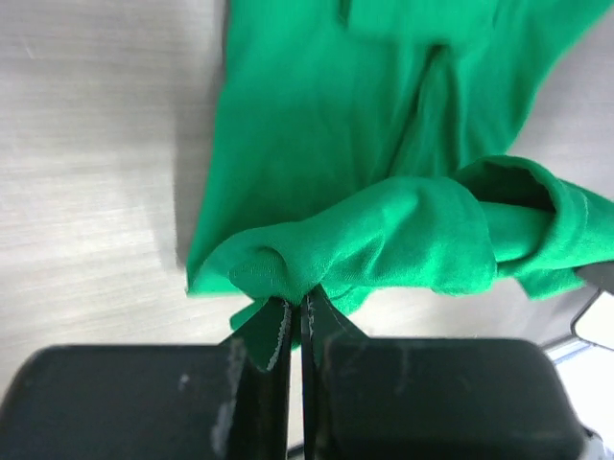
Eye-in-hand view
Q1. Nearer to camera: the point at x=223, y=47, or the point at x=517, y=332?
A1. the point at x=223, y=47

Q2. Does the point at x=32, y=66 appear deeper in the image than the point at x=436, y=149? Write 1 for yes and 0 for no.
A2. 0

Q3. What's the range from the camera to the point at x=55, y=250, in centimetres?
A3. 18.6 centimetres

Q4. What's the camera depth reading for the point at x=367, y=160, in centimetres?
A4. 22.2 centimetres

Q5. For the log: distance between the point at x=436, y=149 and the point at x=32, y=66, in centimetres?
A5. 21.1 centimetres

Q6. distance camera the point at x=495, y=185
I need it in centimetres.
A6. 20.8 centimetres

